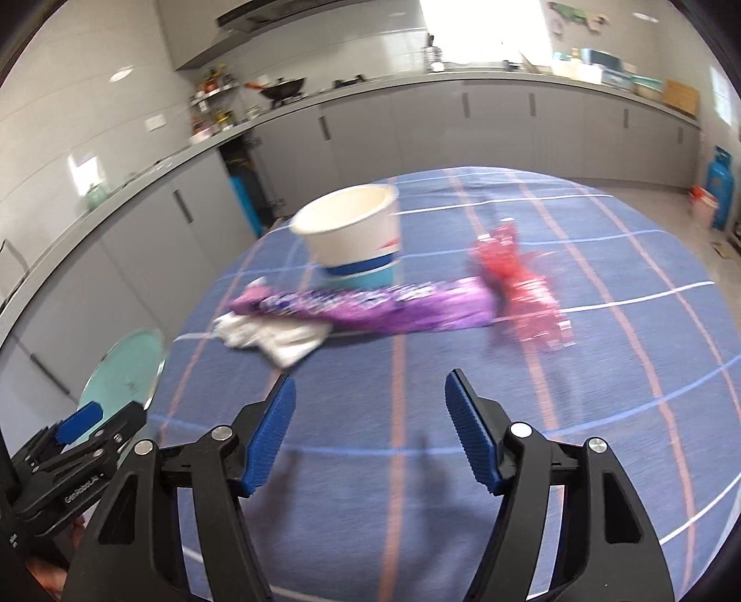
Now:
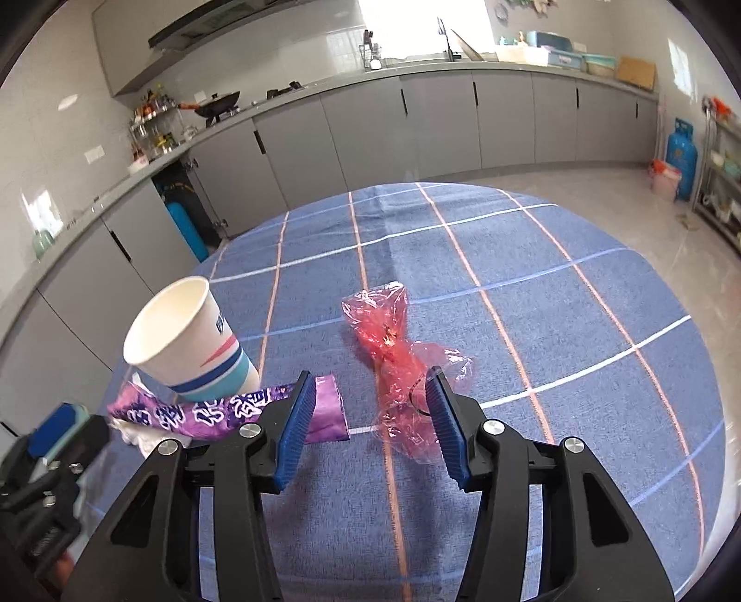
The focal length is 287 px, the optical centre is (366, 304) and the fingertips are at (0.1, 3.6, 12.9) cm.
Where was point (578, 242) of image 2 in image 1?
[631, 222]
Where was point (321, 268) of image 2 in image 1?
[438, 218]
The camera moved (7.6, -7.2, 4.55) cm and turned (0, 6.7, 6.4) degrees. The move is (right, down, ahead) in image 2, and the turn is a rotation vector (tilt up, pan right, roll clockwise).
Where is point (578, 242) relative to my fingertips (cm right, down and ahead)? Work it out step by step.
Same point in image 1: (631, 222)
Lens distortion: too large to triangulate
Depth ~ 20.6 cm
Right of the camera ~ 19.4 cm
Down from the camera ~ -5.6 cm
Offset = (right, down, depth) - fingertips = (19.4, -5.6, 20.6) - (0.1, 3.6, 12.9) = (19.3, -9.2, 7.7) cm
Between the fingers? no
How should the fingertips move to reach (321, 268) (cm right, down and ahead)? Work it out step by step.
Same point in image 1: (438, 218)
Lens distortion: too large to triangulate
Depth ~ 27.3 cm
Right of the camera = (x - centre x) * depth / focal length = (321 - 366) * 27.3 / 287 = -4.3 cm
Down from the camera = (y - centre y) * depth / focal length = (268 - 304) * 27.3 / 287 = -3.4 cm
Offset = (right, down, depth) - fingertips = (-4.3, -3.4, 27.3) - (0.1, 3.6, 12.9) = (-4.4, -7.0, 14.4) cm
Between the fingers? no
